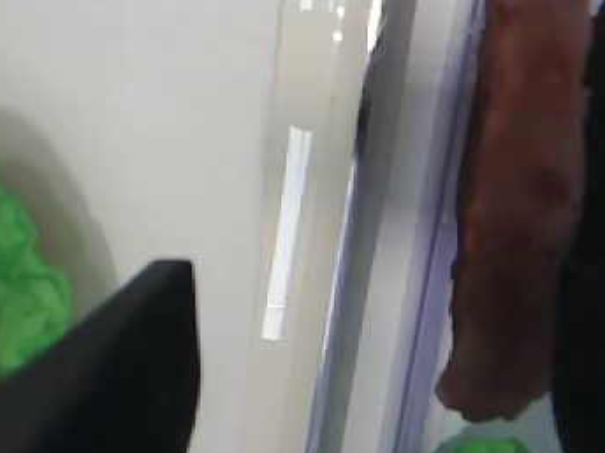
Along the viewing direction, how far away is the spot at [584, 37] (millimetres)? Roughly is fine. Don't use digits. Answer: One hundred thirty millimetres
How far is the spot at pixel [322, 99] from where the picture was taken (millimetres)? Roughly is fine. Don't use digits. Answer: Two hundred seventeen millimetres
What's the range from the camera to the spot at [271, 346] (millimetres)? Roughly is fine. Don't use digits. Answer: Two hundred forty-one millimetres
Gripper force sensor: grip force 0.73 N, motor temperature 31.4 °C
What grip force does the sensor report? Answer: 0.73 N
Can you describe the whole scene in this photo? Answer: This is a blurry close-up of a pale surface, with a shiny, transparent edge running from top to bottom. A long, rough reddish-brown item is on the right, and there is a crinkled bright green item at the left and a bit more green at the bottom right. Dark, out-of-focus shapes, probably the gripper's fingers, show at the lower left and on the right.
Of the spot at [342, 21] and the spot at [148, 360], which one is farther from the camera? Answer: The spot at [342, 21]
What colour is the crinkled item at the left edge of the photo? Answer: The crinkled item is bright green.
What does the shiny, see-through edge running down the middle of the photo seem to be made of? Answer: It seems to be made of clear plastic.
